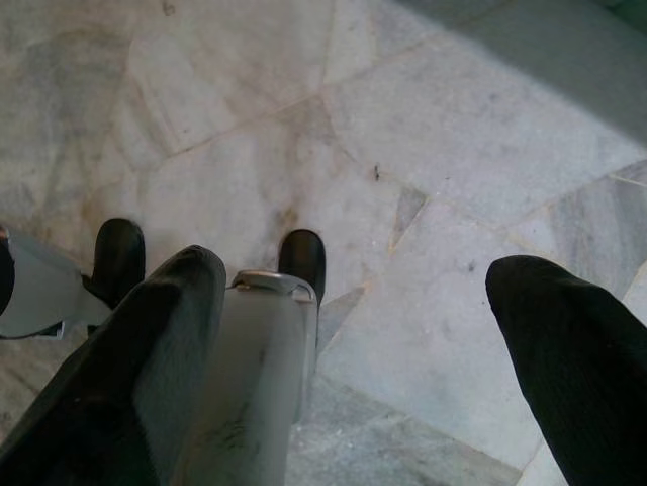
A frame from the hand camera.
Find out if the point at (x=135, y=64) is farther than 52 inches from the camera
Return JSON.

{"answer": false}

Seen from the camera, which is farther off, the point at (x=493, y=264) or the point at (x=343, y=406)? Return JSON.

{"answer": "point at (x=343, y=406)"}

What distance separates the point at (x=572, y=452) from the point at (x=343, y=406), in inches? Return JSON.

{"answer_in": 23.5}

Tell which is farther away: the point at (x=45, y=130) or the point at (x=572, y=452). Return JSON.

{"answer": "point at (x=45, y=130)"}

